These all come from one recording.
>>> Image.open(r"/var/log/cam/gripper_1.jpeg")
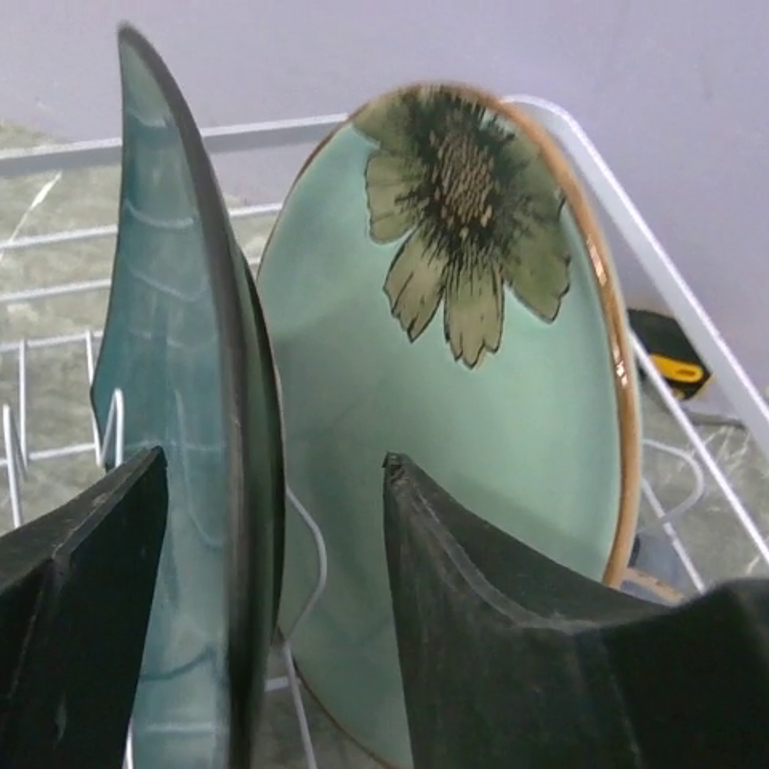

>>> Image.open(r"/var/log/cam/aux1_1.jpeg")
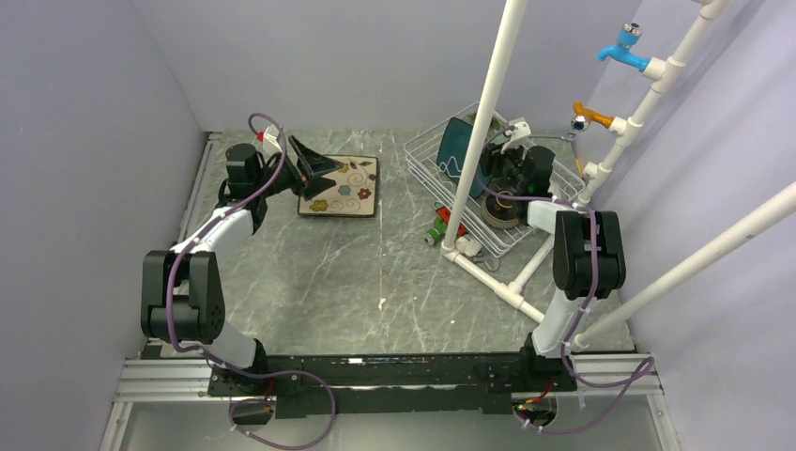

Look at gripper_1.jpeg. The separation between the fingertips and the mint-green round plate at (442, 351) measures 7.8 cm.
